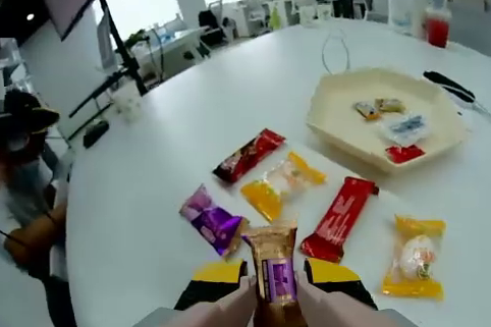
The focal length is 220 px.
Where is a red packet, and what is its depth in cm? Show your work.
Position in the image: (248, 155)
Endpoints: (220, 178), (277, 133)
Apparent size = √((277 - 220)² + (178 - 133)²) = 73 px
Physical size ≈ 8.9 cm
Depth = focal length × physical size / apparent size = 220 × 8.9 / 73 = 26.8 cm
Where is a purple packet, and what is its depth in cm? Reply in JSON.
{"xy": [212, 221], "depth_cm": 18.9}
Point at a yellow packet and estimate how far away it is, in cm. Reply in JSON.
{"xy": [414, 257], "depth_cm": 12.9}
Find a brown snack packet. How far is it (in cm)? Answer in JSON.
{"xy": [274, 249], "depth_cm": 12.2}
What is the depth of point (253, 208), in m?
0.210
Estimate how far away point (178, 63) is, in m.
2.245
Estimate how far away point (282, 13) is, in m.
3.144
